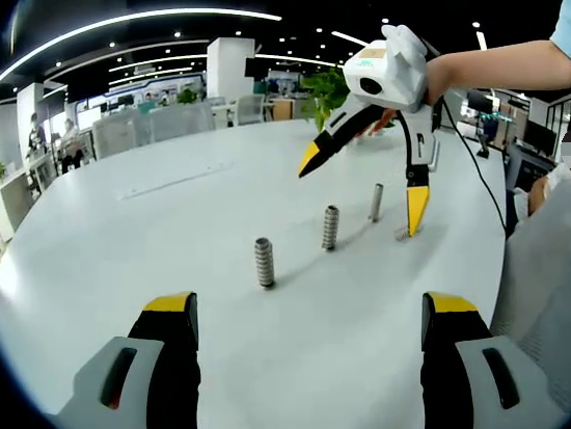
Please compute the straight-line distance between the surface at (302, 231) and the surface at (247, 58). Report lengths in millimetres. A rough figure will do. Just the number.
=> 3923
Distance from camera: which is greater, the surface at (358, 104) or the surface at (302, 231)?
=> surface at (302, 231)
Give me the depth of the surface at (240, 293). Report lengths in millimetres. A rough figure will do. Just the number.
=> 206
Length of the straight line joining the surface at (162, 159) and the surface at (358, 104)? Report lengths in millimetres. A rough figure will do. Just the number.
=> 628
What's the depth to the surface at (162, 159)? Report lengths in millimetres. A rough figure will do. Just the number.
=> 617
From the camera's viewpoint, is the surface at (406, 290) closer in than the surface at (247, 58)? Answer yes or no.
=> Yes
